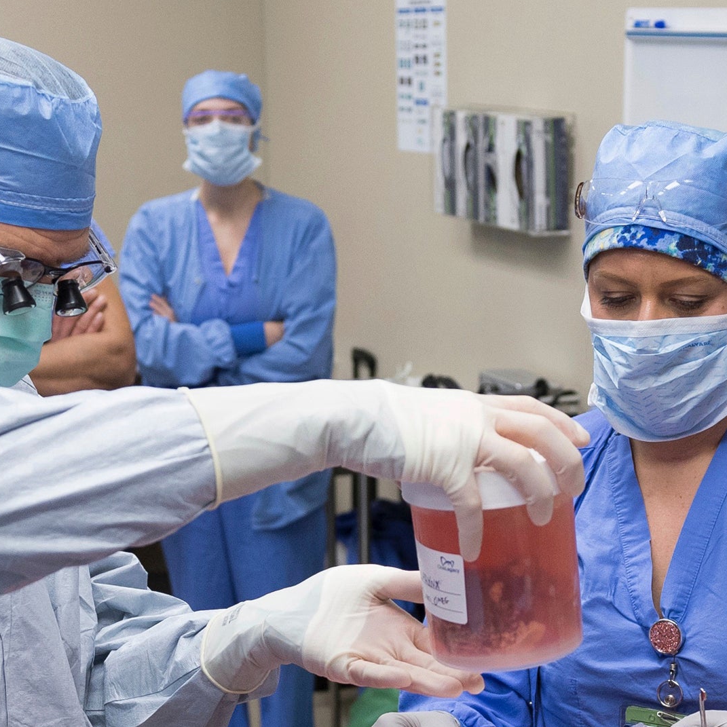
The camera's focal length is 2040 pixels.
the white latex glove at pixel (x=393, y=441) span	10 inches
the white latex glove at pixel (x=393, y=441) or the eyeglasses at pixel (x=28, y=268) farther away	the eyeglasses
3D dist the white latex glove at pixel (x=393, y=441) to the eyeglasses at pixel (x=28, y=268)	17 inches
